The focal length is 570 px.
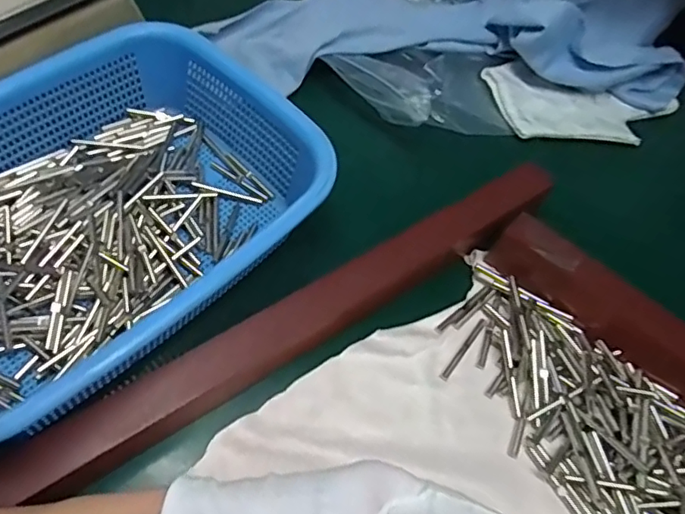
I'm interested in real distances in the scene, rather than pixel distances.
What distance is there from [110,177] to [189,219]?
0.07 meters

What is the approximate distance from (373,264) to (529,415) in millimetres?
130

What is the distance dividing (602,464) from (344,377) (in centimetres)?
15.2

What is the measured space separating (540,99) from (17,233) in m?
0.44

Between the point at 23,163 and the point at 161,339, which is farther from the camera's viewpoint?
the point at 23,163

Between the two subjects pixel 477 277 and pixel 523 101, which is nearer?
pixel 477 277

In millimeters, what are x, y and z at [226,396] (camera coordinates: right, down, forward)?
(-71, 83, 335)

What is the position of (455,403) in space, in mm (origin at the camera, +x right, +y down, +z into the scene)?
(67, 90, 367)

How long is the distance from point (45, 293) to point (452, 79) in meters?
0.38

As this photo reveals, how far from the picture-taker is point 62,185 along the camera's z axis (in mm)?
375

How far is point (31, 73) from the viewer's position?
0.35 metres

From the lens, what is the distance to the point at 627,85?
534 millimetres

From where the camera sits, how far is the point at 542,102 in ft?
1.70

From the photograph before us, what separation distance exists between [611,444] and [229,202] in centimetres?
28.3

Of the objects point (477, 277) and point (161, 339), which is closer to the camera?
point (161, 339)

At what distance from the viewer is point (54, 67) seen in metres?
0.36

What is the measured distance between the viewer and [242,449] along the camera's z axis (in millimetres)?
326

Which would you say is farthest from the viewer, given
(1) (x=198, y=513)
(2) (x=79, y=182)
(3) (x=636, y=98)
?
(3) (x=636, y=98)

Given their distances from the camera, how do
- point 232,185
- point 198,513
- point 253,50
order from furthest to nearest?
point 253,50, point 232,185, point 198,513

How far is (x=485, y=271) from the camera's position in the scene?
421 mm

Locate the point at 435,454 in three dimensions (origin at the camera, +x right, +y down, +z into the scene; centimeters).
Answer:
(5.2, 11.5, 34.8)

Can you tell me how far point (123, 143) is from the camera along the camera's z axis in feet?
1.39

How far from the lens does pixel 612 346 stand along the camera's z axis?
39.3cm
